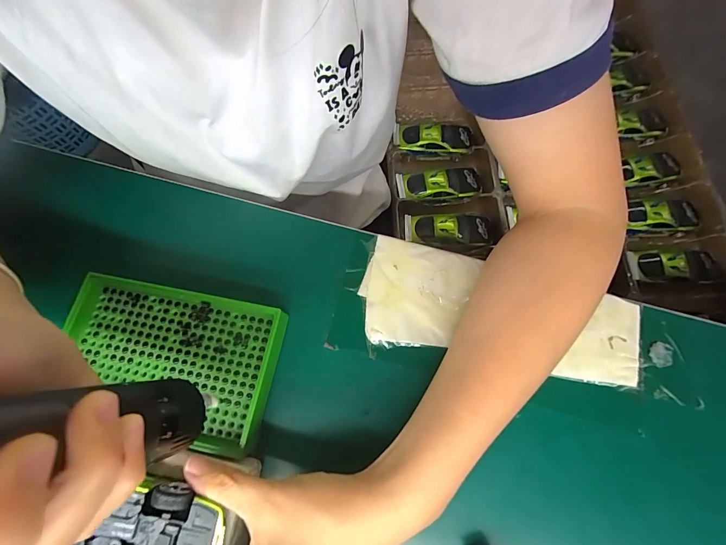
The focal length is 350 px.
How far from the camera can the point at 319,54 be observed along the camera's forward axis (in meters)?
0.19

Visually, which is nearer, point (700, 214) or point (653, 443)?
point (653, 443)

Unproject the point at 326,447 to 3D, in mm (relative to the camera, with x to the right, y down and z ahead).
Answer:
(-23, 109, 216)

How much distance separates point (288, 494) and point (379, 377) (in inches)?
3.40

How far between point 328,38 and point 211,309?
18.0 centimetres

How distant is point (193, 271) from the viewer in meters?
0.29

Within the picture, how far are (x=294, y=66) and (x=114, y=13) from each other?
8.7 centimetres

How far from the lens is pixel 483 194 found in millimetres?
508

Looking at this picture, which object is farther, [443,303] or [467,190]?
[467,190]

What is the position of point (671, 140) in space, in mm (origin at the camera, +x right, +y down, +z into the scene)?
(480, -206, 539)

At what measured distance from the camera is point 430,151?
53.8 cm

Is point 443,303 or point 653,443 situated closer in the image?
point 443,303

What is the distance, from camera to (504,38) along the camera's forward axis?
0.17 m

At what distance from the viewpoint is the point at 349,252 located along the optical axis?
0.26 m

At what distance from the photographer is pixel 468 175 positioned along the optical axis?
0.52 m

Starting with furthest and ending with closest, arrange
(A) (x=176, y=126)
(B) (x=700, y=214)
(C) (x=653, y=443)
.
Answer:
1. (B) (x=700, y=214)
2. (C) (x=653, y=443)
3. (A) (x=176, y=126)

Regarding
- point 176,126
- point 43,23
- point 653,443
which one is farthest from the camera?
point 653,443

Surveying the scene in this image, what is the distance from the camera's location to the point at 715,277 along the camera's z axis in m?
0.47

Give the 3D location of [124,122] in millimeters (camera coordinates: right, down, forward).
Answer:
(-144, -91, 210)

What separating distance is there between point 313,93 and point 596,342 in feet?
0.81

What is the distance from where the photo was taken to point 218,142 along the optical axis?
9.27 inches

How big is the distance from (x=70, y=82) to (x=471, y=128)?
1.659 feet

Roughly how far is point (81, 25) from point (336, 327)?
0.696 ft
